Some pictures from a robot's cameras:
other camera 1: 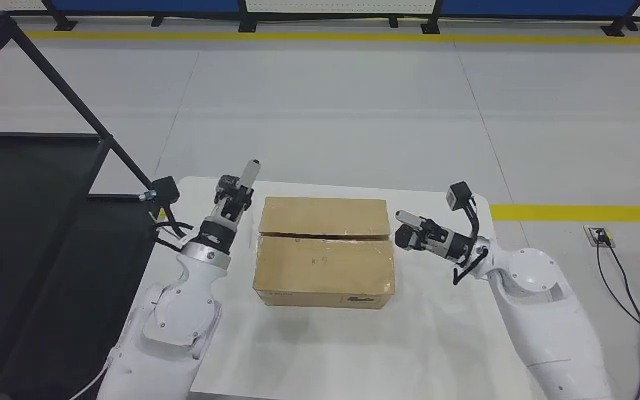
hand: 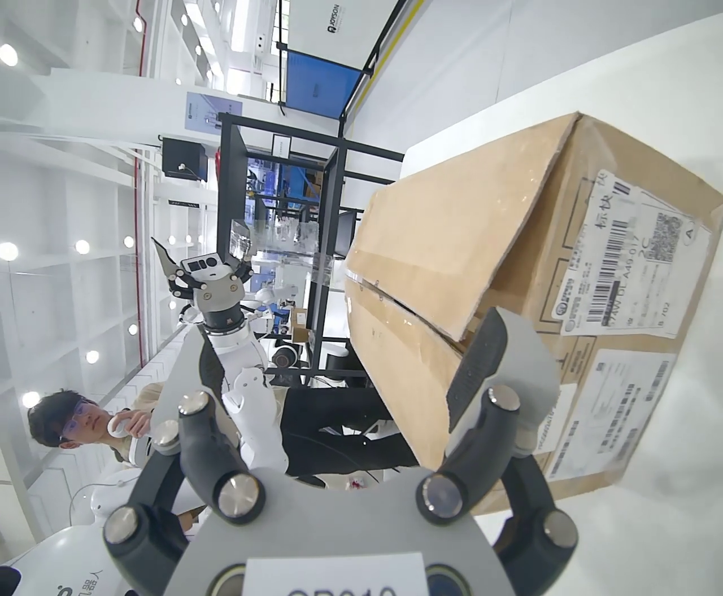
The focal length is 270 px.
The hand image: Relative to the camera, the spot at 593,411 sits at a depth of 17.1 cm.
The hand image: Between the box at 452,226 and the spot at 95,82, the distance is 466.3 cm.
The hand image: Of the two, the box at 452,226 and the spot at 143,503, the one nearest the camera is the spot at 143,503.
